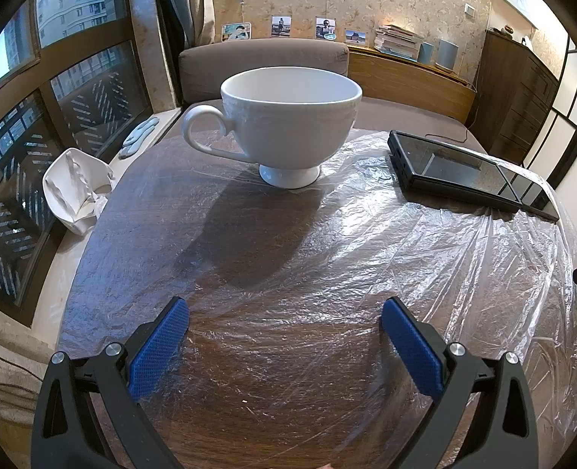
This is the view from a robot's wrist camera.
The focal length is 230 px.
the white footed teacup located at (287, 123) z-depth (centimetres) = 10.2
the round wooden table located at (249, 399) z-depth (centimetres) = 8.3
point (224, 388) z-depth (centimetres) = 8.5
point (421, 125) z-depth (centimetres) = 104.8
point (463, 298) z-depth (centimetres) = 11.0
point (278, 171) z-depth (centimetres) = 15.0
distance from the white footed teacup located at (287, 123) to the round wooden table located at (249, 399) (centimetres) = 12.9
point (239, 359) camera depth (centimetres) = 9.4
